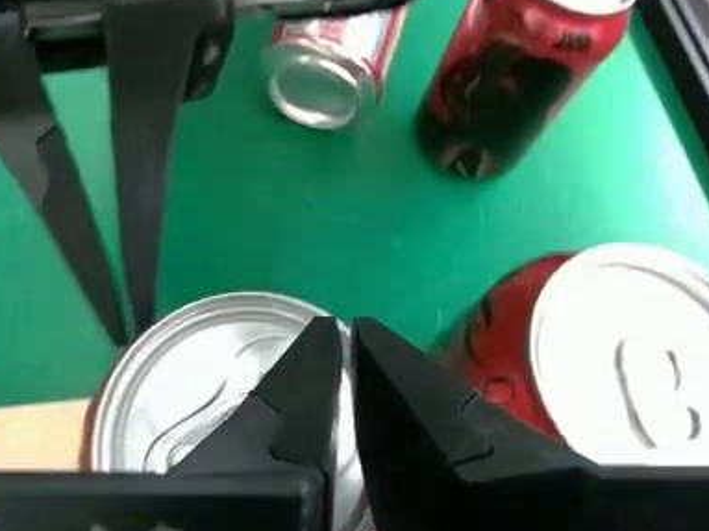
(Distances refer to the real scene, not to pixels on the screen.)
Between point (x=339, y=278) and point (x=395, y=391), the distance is 9 inches.
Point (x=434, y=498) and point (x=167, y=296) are 9 inches apart.
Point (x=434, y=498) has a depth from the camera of 3 inches.
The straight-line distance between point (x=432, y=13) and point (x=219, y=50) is 11 inches.
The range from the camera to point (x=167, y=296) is 11 inches.
